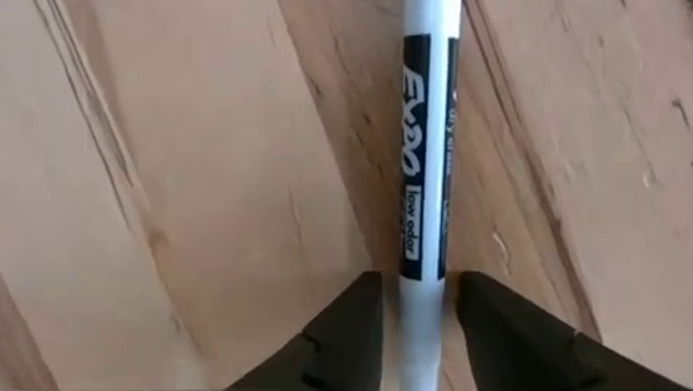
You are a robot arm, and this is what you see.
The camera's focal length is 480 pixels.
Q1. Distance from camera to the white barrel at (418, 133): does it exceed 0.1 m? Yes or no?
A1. No

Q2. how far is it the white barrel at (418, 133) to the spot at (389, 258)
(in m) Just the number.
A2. 0.027

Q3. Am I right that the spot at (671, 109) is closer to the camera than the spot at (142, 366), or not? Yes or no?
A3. Yes

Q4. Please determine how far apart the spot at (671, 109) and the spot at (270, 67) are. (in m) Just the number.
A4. 0.076

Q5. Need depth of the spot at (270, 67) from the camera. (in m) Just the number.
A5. 0.091

